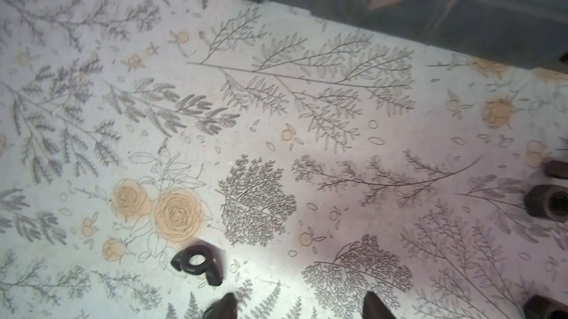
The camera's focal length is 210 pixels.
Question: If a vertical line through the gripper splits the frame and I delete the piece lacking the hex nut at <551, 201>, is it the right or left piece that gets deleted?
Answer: Left

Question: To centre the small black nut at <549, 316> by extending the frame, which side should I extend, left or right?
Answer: Right

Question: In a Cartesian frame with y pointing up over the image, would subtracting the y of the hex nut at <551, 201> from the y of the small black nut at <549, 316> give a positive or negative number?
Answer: Negative

